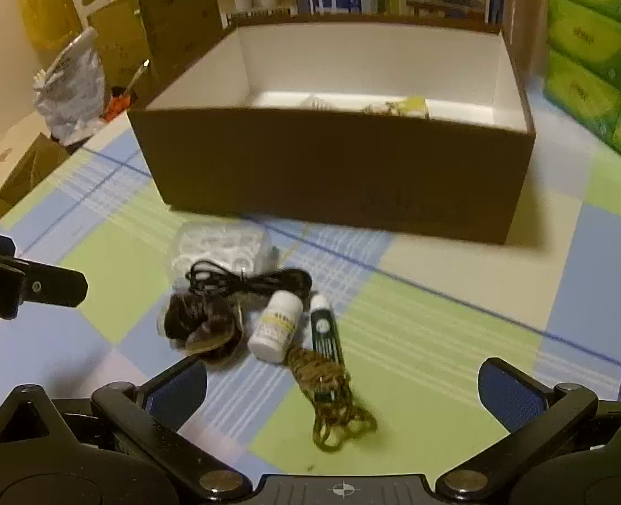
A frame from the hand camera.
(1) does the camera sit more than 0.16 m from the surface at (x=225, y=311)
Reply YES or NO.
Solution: YES
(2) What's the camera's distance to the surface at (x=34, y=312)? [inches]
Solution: The depth is 13.6 in.
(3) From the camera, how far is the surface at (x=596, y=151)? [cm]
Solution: It's about 40.1 cm away.
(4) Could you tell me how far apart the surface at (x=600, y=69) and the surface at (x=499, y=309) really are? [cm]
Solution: They're about 32.8 cm apart.
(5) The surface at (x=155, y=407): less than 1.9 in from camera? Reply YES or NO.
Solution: NO
